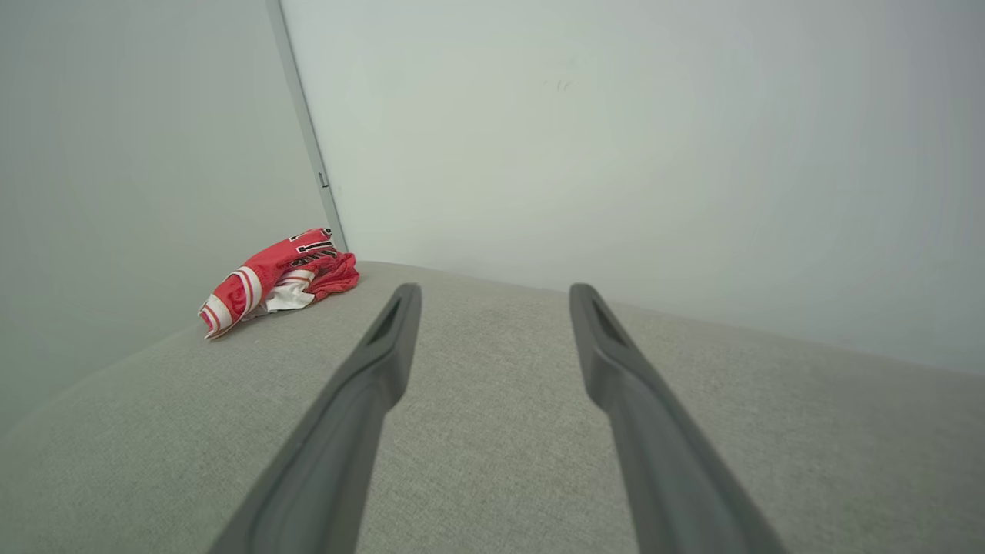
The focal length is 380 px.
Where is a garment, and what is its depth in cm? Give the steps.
Location: (298, 271)
Edge pixels: (262, 250), (284, 308)
Apparent size = sqrt((284 - 262)^2 + (308 - 250)^2) = 62 px
Physical size: about 8.5 cm
Depth = focal length * physical size / apparent size = 380 * 8.5 / 62 = 52.1 cm
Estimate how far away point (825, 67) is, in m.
0.397
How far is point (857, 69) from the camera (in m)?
0.383
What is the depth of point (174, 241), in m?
0.716
